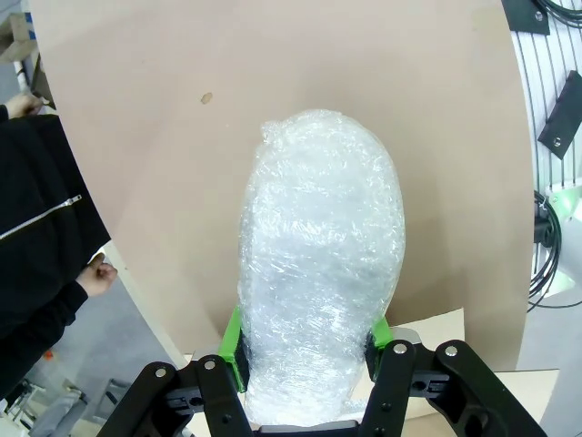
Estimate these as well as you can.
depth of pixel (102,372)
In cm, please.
223.0
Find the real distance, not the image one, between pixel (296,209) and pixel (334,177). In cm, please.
1.5
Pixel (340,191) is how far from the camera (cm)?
9.8
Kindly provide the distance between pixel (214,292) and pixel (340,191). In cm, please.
41.1
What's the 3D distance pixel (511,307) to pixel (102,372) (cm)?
286.9
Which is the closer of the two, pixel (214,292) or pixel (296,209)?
pixel (296,209)
